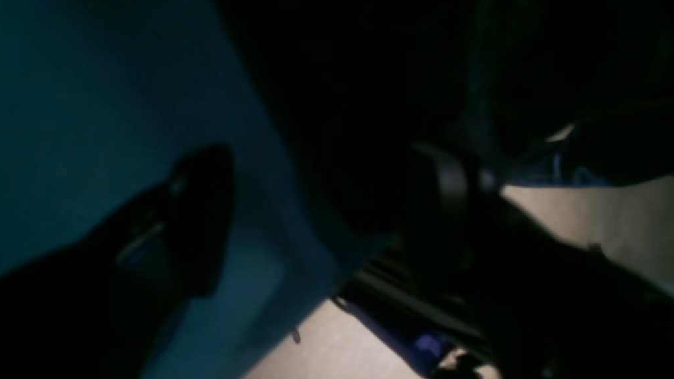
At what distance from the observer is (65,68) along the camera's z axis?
0.296 ft

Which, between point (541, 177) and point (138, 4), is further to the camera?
point (541, 177)

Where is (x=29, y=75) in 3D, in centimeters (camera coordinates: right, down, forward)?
(-7.6, -2.8, 8.7)

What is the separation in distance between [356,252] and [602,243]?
2486 millimetres

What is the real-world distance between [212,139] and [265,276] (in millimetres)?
51

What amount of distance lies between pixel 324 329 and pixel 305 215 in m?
1.051

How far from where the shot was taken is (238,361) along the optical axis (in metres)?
0.125

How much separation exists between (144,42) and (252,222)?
6.2cm

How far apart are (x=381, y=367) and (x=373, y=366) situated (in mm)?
36

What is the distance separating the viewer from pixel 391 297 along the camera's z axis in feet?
0.993

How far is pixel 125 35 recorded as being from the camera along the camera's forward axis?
9.6cm

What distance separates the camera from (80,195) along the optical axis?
96mm

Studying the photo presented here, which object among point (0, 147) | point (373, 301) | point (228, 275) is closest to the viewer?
point (0, 147)

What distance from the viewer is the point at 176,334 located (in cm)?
11.3

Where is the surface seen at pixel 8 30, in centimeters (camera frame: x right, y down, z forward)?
(-7.9, -3.8, 8.4)

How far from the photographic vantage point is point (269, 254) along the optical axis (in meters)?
0.126

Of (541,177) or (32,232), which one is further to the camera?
(541,177)

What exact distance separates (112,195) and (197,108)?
35mm

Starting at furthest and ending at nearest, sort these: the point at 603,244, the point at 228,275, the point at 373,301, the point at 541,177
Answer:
the point at 603,244, the point at 541,177, the point at 373,301, the point at 228,275

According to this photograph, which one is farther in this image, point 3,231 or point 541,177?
point 541,177

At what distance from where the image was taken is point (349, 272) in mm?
143

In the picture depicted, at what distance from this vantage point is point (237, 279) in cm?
12.2

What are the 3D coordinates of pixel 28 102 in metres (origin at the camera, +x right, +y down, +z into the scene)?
(-0.077, -0.022, 0.087)
